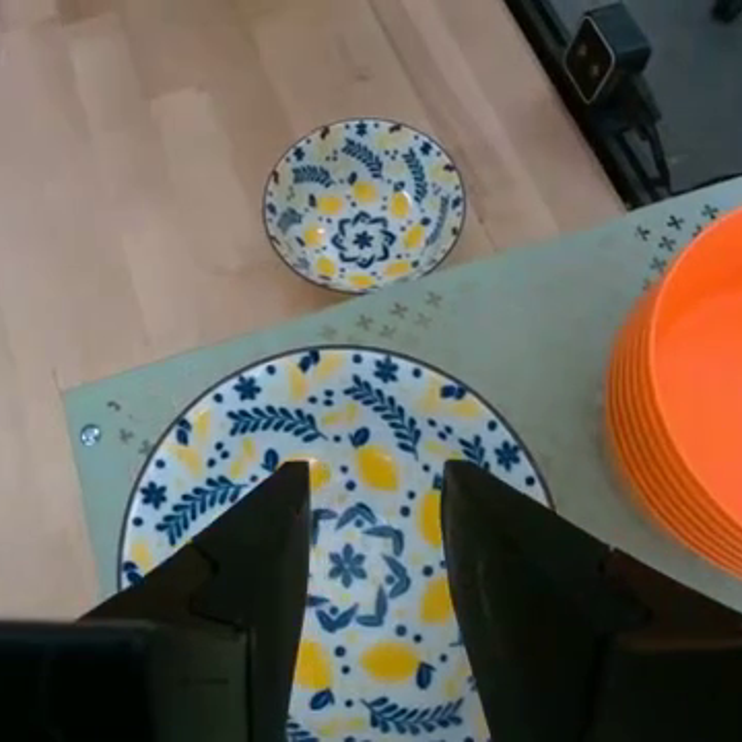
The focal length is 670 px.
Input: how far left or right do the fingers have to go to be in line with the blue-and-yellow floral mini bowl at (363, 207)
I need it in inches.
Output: Right: 1.3 inches
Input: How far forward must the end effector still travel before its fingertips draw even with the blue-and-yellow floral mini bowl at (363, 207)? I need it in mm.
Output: 369 millimetres
